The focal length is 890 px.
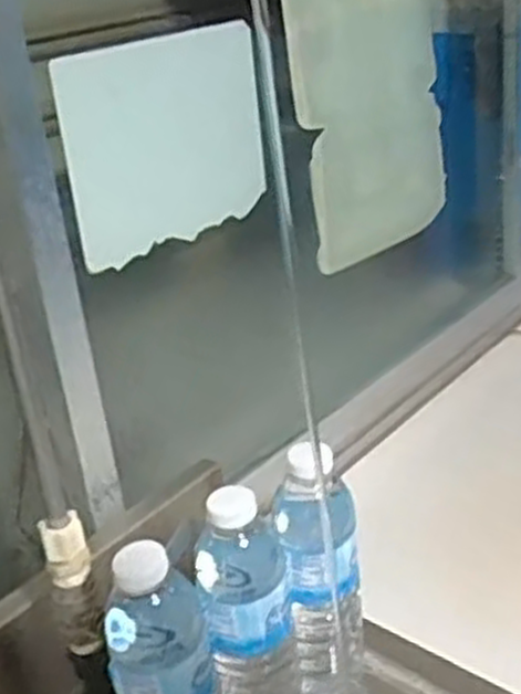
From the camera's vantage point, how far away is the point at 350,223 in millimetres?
917

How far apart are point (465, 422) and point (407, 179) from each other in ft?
0.965

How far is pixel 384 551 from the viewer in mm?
824

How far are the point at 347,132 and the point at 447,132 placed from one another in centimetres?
52.5

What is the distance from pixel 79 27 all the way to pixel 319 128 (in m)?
0.317

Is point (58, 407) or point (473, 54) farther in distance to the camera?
point (473, 54)

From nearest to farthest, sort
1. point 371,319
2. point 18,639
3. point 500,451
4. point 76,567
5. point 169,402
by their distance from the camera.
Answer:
1. point 76,567
2. point 18,639
3. point 169,402
4. point 500,451
5. point 371,319

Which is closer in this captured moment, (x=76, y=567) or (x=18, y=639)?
(x=76, y=567)

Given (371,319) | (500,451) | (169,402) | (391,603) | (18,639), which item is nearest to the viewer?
(18,639)

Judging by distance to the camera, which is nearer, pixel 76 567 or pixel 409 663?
pixel 76 567

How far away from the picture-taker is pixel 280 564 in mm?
621

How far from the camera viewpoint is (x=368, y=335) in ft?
3.853

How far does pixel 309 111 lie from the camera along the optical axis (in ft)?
2.807

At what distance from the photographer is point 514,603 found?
2.564 feet

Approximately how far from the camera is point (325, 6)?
834 millimetres

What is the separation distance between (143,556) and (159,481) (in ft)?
0.979

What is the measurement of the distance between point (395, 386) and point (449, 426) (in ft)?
0.272

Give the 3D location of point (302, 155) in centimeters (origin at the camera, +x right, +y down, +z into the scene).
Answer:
(4.0, -18.4, 83.5)

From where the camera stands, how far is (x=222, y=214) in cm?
79.4

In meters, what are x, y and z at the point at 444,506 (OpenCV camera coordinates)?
(0.186, 0.160, 0.894)

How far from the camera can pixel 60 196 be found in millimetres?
645

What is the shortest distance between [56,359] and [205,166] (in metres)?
0.216

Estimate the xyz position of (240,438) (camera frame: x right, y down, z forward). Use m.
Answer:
(-0.019, 0.090, 0.907)
